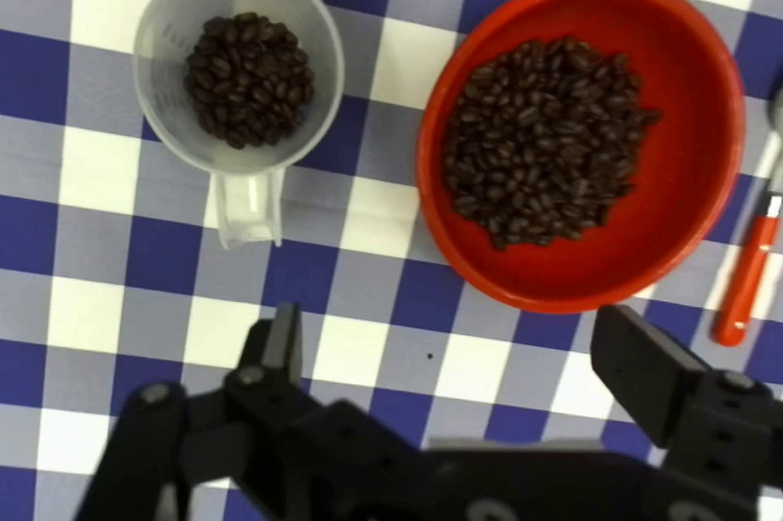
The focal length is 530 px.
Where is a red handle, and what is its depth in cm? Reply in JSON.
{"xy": [755, 251], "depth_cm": 32.7}
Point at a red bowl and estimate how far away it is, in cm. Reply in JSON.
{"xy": [571, 276], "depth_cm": 29.7}
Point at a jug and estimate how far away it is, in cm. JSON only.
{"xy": [245, 169], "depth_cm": 26.3}
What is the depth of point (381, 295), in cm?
32.7
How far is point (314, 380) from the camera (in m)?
0.338
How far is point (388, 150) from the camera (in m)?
0.305
